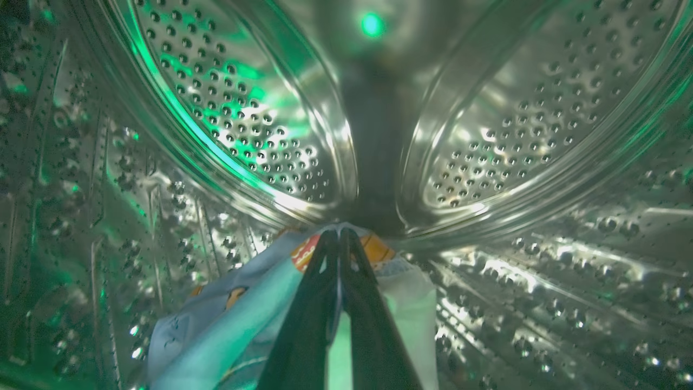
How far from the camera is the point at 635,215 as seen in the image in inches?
6.57

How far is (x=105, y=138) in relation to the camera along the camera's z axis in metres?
0.205

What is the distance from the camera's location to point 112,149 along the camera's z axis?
0.680 feet

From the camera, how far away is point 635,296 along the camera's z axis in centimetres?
15.3

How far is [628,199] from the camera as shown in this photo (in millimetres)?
171

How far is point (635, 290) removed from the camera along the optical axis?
0.154 meters

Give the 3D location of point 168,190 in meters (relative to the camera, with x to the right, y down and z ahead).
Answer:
(-0.153, 0.003, 0.227)

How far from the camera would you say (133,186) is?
216mm

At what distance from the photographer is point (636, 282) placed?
0.156 m
